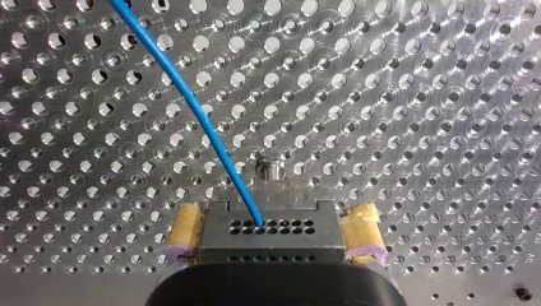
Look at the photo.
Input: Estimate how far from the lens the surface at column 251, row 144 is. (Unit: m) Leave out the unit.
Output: 0.246
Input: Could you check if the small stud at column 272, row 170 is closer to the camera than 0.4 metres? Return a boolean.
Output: True
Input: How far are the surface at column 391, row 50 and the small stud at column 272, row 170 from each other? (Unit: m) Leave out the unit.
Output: 0.100
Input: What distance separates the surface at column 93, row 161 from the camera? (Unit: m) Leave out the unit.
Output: 0.250
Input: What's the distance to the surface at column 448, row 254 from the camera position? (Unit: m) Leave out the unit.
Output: 0.294
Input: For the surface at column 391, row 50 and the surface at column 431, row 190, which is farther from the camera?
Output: surface at column 431, row 190
